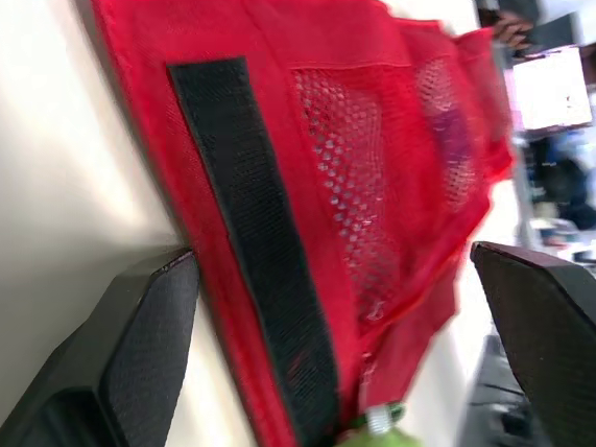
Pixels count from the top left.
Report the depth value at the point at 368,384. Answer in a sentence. From the viewpoint of this photo, the point at 368,384 is 13.1 cm away.
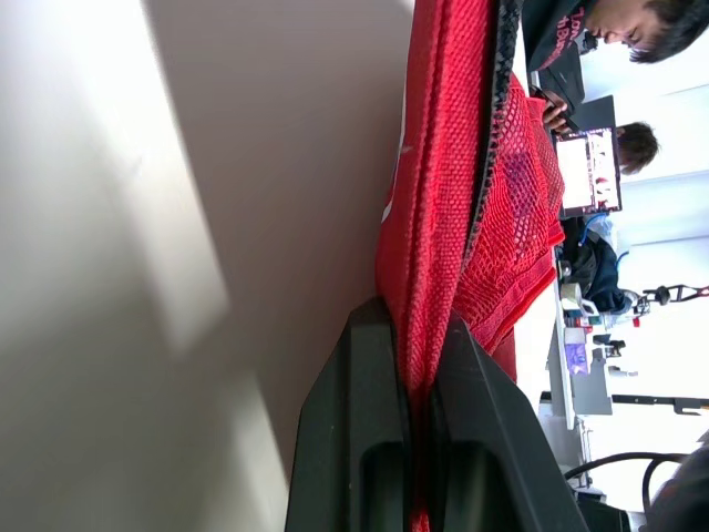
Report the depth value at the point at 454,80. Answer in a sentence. From the viewpoint of this photo, the point at 454,80 is 6.4 cm away.
